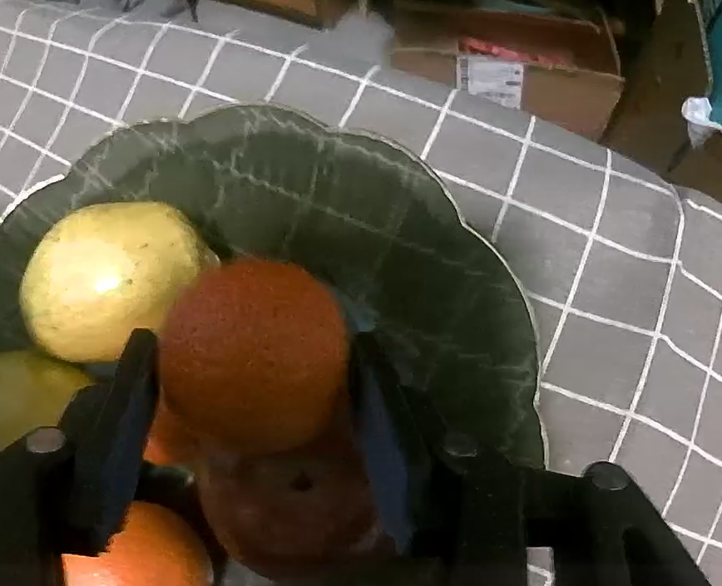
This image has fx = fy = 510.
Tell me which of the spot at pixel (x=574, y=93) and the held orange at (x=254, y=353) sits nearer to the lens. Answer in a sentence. Of the spot at pixel (x=574, y=93) and the held orange at (x=254, y=353), the one in front from the camera's view is the held orange at (x=254, y=353).
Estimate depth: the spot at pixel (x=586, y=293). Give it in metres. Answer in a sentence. The z-distance from the camera to the spot at pixel (x=586, y=293) is 0.199 m.
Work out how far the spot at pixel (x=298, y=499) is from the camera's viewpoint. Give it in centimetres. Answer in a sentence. Measured from the camera, the spot at pixel (x=298, y=499) is 13.9 cm away.
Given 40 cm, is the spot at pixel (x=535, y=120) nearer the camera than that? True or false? true
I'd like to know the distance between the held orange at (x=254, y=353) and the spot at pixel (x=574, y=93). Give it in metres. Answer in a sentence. The real-world distance between the held orange at (x=254, y=353) and the spot at pixel (x=574, y=93) is approximately 0.535 m.
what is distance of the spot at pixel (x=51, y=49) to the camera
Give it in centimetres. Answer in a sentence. The distance from the camera to the spot at pixel (x=51, y=49) is 25.0 cm.
